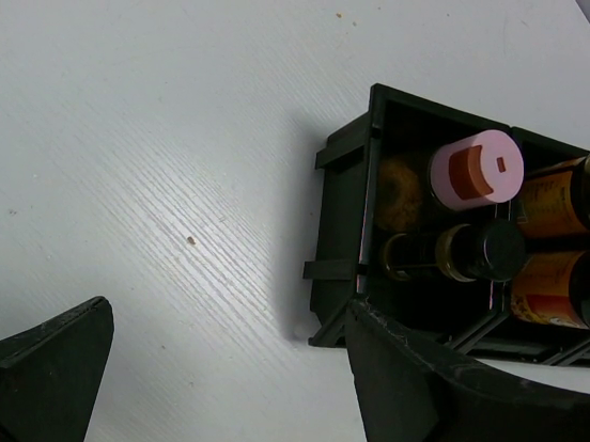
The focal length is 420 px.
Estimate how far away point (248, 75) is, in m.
0.33
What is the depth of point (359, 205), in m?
0.27
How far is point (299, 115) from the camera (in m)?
0.34
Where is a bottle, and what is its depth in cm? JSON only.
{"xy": [553, 287], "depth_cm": 30.2}
